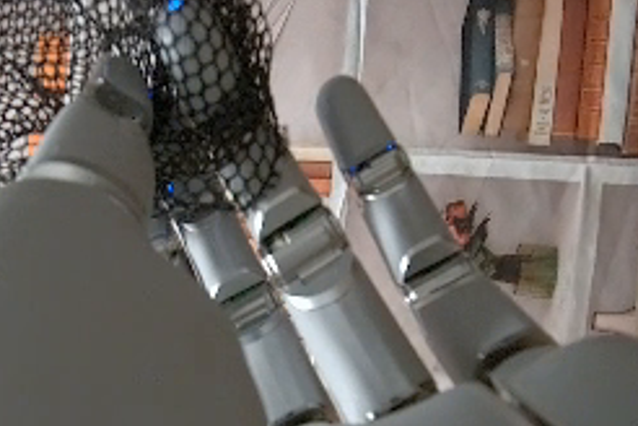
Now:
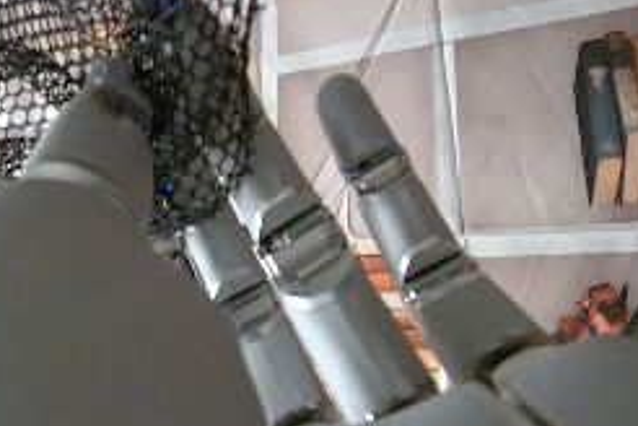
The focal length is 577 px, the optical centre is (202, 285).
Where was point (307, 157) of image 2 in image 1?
hidden
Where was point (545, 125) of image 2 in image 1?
[435, 58]
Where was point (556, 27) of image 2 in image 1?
out of view
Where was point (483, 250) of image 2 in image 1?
hidden
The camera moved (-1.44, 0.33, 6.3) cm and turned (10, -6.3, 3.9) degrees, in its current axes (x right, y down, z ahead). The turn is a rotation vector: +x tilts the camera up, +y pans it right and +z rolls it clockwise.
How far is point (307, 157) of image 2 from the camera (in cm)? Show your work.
In image 1: hidden, so can't triangulate
Depth by eye ≈ 53.0 cm
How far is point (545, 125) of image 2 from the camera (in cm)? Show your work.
In image 1: (435, 58)
Lens distortion: small, but non-square pixels can throw off triangulation
Depth by eye ≈ 44.9 cm
